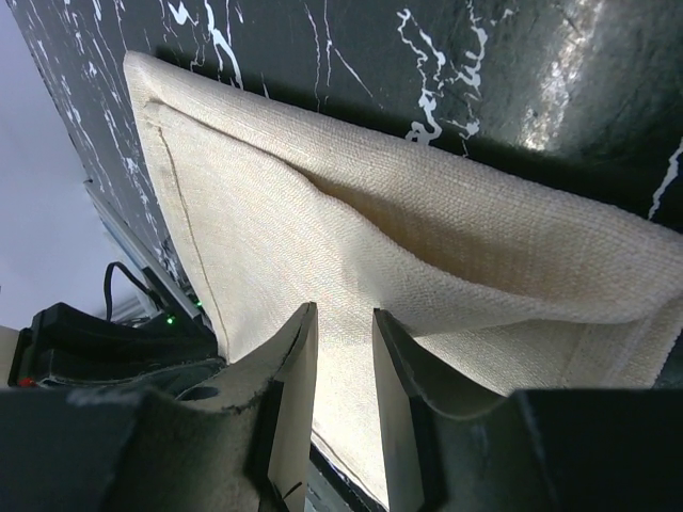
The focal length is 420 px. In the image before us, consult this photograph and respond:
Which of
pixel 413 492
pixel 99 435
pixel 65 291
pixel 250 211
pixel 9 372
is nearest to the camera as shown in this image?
pixel 99 435

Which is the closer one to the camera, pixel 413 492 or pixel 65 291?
pixel 413 492

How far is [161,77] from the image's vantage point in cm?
18.4

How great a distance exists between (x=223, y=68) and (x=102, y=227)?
660mm

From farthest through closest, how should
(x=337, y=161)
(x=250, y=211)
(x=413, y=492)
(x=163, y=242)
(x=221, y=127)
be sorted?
(x=163, y=242) → (x=250, y=211) → (x=221, y=127) → (x=337, y=161) → (x=413, y=492)

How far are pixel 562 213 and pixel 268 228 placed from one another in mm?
131

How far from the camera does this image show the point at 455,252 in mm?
117

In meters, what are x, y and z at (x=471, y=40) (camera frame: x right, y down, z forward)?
(0.026, -0.046, 0.086)

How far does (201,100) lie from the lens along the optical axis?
0.170 m

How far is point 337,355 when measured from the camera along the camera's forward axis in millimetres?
204

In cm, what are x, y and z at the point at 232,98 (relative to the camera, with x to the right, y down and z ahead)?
(-4.2, -6.1, 15.5)

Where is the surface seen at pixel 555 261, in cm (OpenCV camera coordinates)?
(4.7, 0.0, 9.4)

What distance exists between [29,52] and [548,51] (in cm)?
62.1

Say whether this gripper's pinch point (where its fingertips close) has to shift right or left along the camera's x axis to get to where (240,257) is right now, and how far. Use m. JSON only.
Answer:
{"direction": "left", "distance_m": 0.057}

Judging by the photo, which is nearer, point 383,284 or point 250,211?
point 383,284

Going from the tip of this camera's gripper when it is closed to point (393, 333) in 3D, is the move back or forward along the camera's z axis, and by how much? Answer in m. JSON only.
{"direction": "back", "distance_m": 0.037}

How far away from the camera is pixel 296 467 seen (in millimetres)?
97

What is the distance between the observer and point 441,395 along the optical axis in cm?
7.2

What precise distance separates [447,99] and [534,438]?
0.084m

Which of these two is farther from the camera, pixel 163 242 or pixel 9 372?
pixel 163 242

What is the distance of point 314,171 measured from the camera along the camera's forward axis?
142 mm

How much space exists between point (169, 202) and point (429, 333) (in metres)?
0.183

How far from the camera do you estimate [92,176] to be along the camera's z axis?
55.2 centimetres

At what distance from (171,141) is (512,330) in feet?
0.620

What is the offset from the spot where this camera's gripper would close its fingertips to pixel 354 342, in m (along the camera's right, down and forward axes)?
(0.006, 0.017, 0.036)

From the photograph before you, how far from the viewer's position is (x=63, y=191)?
63.3cm

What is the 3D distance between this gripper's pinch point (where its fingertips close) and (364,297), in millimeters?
15
